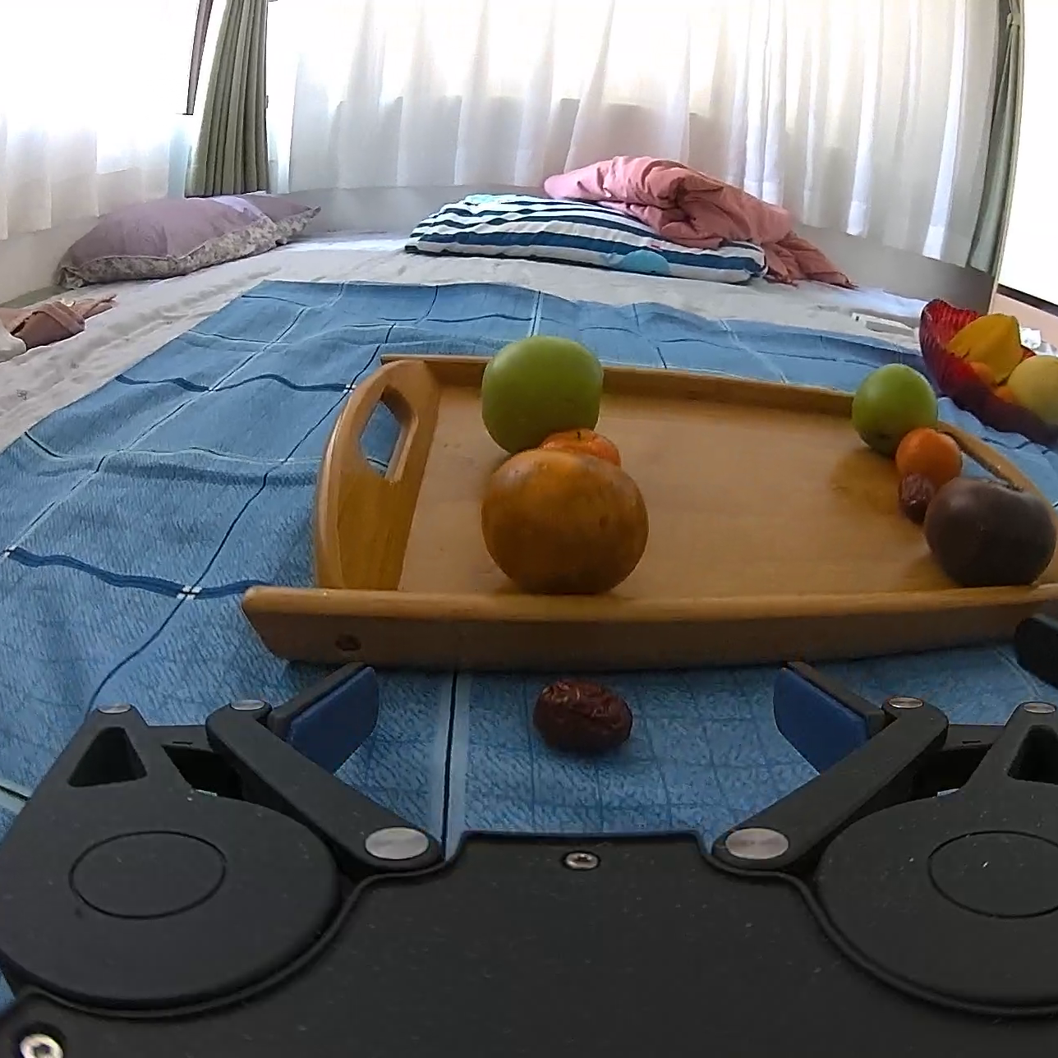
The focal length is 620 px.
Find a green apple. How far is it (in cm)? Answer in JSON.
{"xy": [541, 393], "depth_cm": 26.4}
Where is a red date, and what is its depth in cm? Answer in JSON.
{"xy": [581, 714], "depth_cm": 15.1}
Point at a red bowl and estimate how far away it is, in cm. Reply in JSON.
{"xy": [940, 328], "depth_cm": 57.2}
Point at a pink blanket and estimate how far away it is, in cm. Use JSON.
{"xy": [682, 202], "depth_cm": 106.8}
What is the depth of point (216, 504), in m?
0.240
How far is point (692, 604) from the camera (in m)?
0.178
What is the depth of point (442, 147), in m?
1.407
